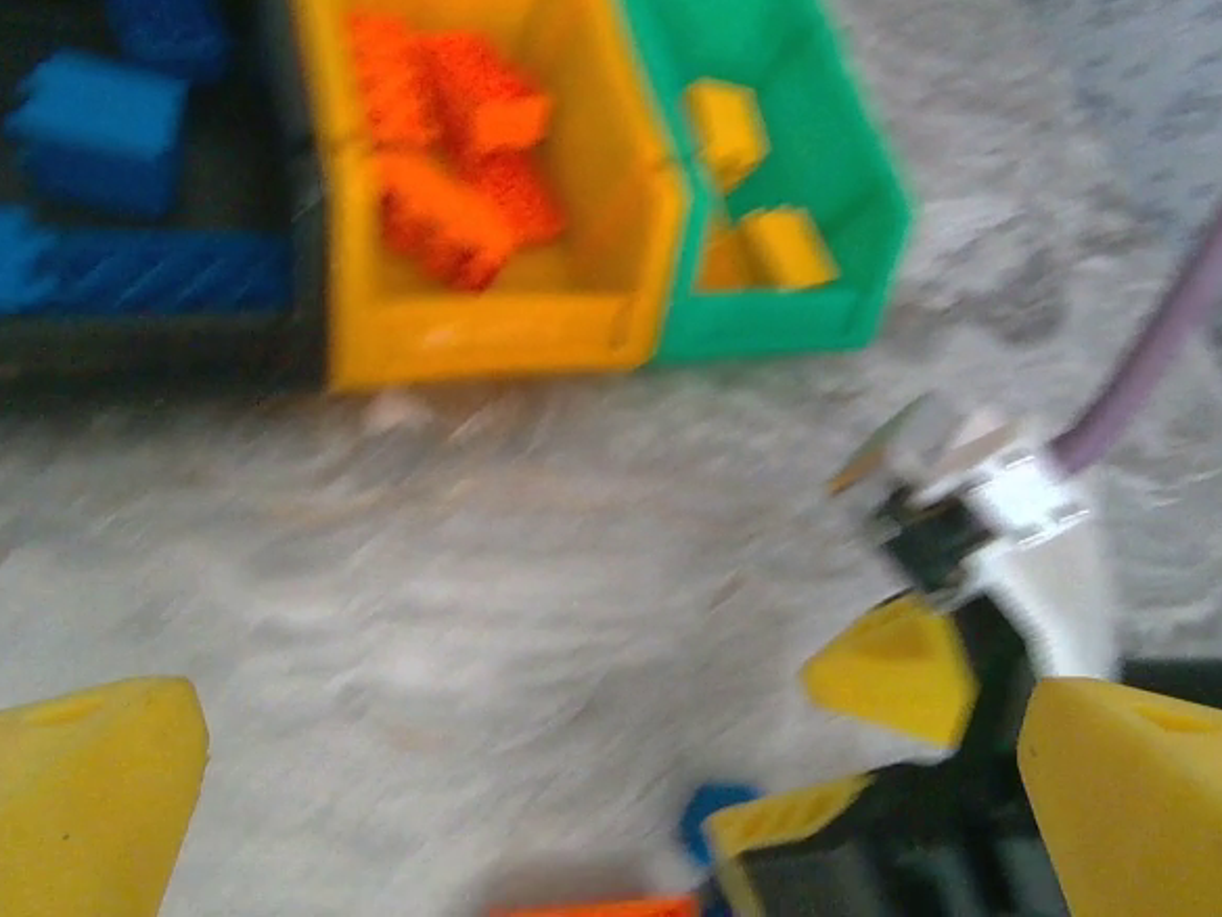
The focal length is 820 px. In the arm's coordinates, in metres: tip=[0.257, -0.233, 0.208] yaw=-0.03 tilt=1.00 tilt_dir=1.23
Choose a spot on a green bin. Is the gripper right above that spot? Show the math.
Green bin: pixel (852, 185)
Going straight down, the gripper lands at: (338, 794)
Offset right in the picture ≈ 0.176 m
Offset up in the picture ≈ 0.249 m
Picture right, in the arm's axes = (cos(yaw), sin(yaw)) = (cos(-0.03), sin(-0.03)) = (1.000, -0.030)
Picture up, in the arm's axes = (-sin(yaw), cos(yaw)) = (0.030, 1.000)
Move = offset right × picture right + offset up × picture up = 0.176 × (1.000, -0.030) + 0.249 × (0.030, 1.000) = (0.183, 0.244) m
New position = tip + move = (0.257, -0.233) + (0.183, 0.244) = (0.440, 0.011) m
Length of the move = √(0.183² + 0.244²) = 0.305 m
Lined up (within 0.02 m)? 0.305 ≥ 0.02, so no
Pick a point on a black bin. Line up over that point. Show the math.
Black bin: pixel (130, 342)
Going straight down, the gripper lands at: (338, 794)
Offset right in the picture ≈ -0.081 m
Offset up in the picture ≈ 0.113 m
Picture right, in the arm's axes = (cos(yaw), sin(yaw)) = (cos(-0.03), sin(-0.03)) = (1.000, -0.030)
Picture up, in the arm's axes = (-sin(yaw), cos(yaw)) = (0.030, 1.000)
Move = offset right × picture right + offset up × picture up = -0.081 × (1.000, -0.030) + 0.113 × (0.030, 1.000) = (-0.078, 0.115) m
New position = tip + move = (0.257, -0.233) + (-0.078, 0.115) = (0.179, -0.118) m
Length of the move = √((-0.078)² + 0.115²) = 0.139 m
Lined up to begin with (within 0.02 m)? 0.139 ≥ 0.02, so no
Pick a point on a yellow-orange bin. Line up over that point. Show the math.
Yellow-orange bin: pixel (486, 336)
Going straight down, the gripper lands at: (338, 794)
Offset right in the picture ≈ 0.022 m
Offset up in the picture ≈ 0.143 m
Picture right, in the arm's axes = (cos(yaw), sin(yaw)) = (cos(-0.03), sin(-0.03)) = (1.000, -0.030)
Picture up, in the arm's axes = (-sin(yaw), cos(yaw)) = (0.030, 1.000)
Move = offset right × picture right + offset up × picture up = 0.022 × (1.000, -0.030) + 0.143 × (0.030, 1.000) = (0.026, 0.142) m
New position = tip + move = (0.257, -0.233) + (0.026, 0.142) = (0.283, -0.091) m
Length of the move = √(0.026² + 0.142²) = 0.144 m
Lined up to begin with (within 0.02 m)? 0.144 ≥ 0.02, so no
